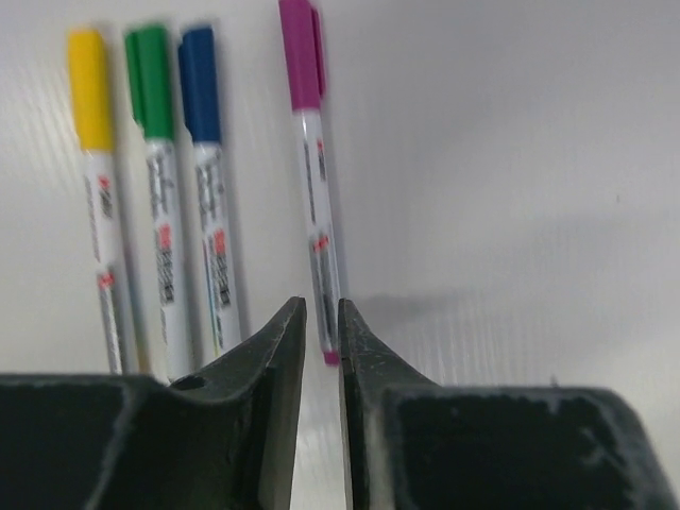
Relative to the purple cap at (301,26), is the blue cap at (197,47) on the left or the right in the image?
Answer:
left
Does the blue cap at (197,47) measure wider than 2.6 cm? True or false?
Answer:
false
